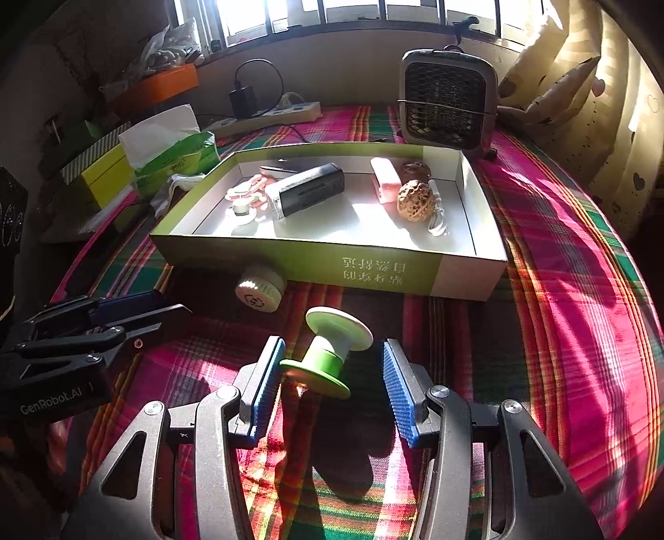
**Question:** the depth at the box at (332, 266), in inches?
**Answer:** About 5.6 inches.

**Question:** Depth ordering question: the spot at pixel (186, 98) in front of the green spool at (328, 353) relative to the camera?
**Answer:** No.

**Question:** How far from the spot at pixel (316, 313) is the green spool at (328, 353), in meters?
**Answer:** About 0.019 meters.

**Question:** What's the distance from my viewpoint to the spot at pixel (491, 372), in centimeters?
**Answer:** About 10.9 centimeters.

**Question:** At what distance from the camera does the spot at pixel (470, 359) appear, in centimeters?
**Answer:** About 11.6 centimeters.

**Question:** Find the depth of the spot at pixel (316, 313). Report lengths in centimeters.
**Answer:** About 11.4 centimeters.

